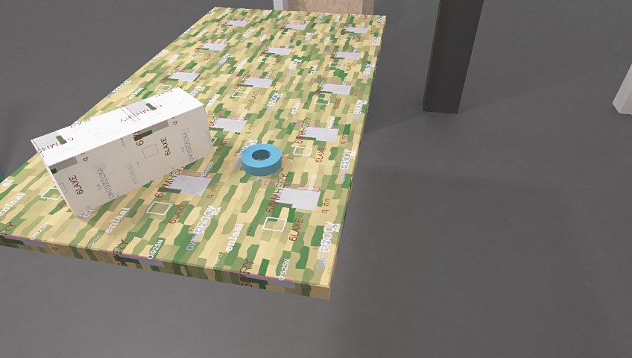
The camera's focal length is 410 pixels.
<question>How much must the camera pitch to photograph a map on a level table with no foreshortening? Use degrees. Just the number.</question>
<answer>50</answer>
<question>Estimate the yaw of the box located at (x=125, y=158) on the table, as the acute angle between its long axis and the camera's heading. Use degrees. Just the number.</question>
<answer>48</answer>
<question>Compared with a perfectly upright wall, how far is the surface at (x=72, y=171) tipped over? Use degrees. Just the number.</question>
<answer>0</answer>
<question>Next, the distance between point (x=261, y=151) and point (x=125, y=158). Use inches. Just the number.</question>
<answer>8</answer>
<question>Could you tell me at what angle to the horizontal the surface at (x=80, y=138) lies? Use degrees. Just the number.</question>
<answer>0</answer>
